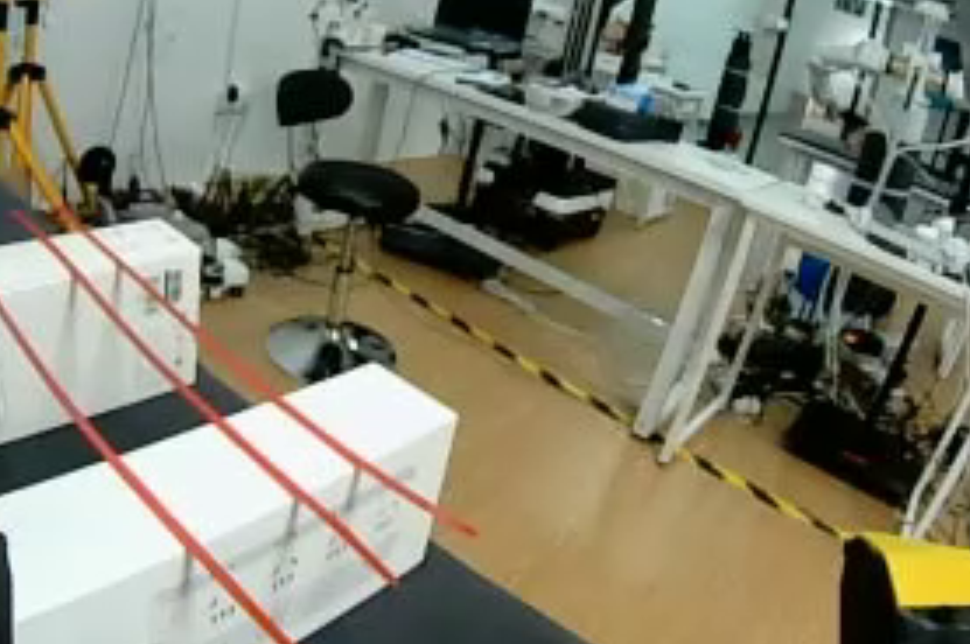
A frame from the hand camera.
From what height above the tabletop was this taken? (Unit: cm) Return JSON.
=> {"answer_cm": 32.3}
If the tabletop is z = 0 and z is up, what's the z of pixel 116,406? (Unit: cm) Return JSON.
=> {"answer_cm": 0.0}
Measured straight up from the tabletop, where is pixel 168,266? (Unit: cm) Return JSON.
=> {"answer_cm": 9.9}
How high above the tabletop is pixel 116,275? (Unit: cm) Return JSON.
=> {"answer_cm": 10.1}
